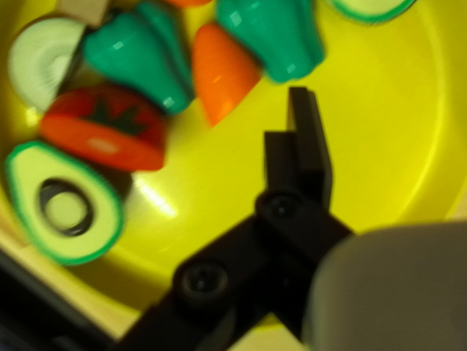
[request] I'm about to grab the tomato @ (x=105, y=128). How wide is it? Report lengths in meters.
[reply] 0.052 m
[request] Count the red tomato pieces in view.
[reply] There is one red tomato piece.
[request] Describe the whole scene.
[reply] A black gripper reaches over a round yellow container holding toy fruit and vegetables. The toys, including an avocado half, a red tomato piece, teal peppers and an orange carrot-like piece, are gathered toward the left and top. Much of the container's middle and right side is empty.
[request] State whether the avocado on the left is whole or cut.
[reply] Cut in half
